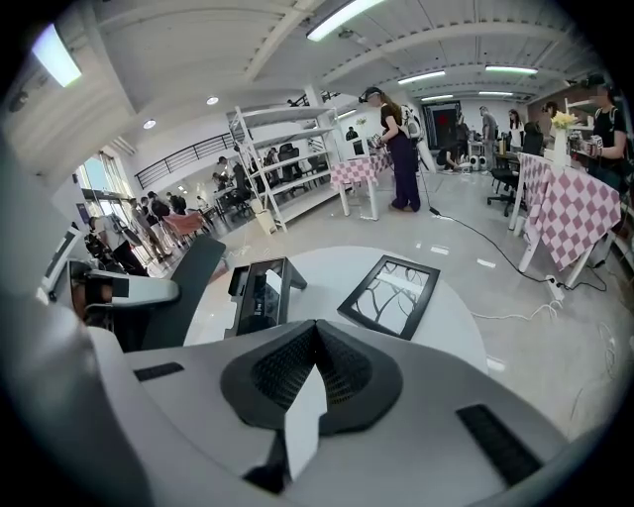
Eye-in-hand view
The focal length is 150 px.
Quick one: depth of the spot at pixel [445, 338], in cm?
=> 14.0 cm from the camera.
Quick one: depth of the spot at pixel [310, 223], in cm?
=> 234.2 cm from the camera.
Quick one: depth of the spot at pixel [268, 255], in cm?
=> 186.3 cm from the camera.
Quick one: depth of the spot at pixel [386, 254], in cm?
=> 30.2 cm from the camera.
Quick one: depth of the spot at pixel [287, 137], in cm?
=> 210.7 cm from the camera.
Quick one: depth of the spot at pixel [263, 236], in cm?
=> 250.0 cm from the camera.
